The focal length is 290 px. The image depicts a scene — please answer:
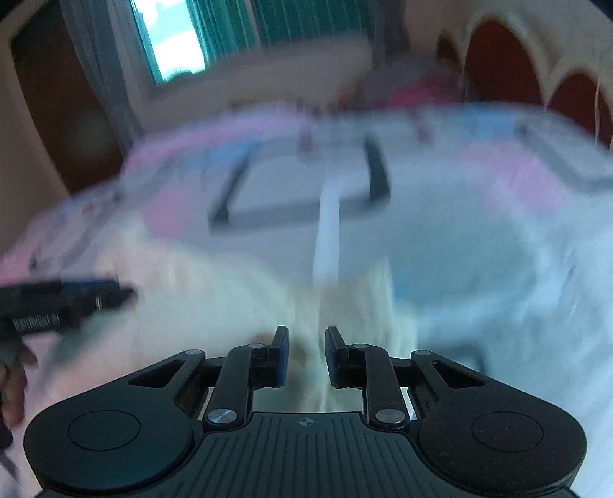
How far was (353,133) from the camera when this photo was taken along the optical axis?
1.661ft

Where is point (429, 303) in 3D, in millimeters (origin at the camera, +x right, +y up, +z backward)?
(100, -31, -227)

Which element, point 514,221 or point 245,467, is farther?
point 514,221

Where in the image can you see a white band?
[328, 238]

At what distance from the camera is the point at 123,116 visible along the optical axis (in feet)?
4.90

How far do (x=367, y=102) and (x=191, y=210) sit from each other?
3.836 feet

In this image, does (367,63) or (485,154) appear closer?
(485,154)

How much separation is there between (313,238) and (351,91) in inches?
65.84

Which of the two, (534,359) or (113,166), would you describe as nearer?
(534,359)

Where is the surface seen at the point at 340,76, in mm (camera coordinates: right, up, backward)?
(186, 1203, -1505)

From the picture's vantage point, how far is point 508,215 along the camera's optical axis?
278mm

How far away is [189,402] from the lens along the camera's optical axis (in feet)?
0.23

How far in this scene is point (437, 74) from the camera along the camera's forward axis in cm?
97.8

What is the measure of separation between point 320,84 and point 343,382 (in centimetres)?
187.6

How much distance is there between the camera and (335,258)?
0.29m

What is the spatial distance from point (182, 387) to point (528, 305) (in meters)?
0.26

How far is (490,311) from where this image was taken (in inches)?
8.14

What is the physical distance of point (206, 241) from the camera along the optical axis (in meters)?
0.35
